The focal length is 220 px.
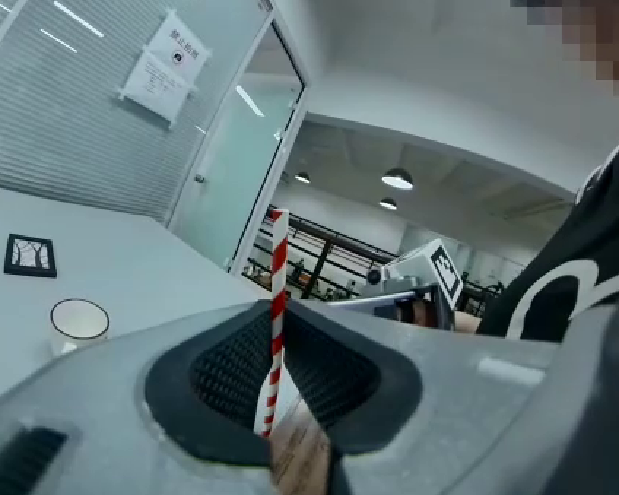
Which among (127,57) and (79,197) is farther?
(79,197)

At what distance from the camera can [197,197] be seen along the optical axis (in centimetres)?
142.2

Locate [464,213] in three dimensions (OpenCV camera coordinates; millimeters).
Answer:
(4750, -810, 6110)

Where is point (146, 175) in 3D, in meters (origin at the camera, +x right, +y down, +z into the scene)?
(-0.827, -0.333, 0.893)

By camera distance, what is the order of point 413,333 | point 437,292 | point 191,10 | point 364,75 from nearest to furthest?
point 413,333 → point 437,292 → point 191,10 → point 364,75

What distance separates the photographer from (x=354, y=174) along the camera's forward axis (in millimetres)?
5957

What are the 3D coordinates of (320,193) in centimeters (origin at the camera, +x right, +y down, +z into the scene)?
(34.5, -158.2, 639.3)

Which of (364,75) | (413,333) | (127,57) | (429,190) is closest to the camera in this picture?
(413,333)

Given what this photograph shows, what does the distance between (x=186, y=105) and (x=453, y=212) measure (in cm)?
727.5

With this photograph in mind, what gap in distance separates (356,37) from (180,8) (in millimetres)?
2339

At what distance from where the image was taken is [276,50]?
1316 millimetres

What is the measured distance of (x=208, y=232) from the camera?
173.0cm

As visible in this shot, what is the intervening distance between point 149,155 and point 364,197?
5693 mm

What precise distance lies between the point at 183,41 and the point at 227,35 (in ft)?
1.108

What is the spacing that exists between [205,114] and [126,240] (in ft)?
2.817

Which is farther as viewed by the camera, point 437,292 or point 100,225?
point 100,225

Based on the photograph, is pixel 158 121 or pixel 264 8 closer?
pixel 158 121

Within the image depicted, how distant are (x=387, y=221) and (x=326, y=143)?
2797mm

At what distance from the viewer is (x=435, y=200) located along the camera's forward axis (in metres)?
6.186

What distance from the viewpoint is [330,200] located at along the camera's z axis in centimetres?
636.8

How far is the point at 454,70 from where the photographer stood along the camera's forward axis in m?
1.686

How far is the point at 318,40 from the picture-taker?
1.613 m

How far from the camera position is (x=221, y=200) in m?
1.655
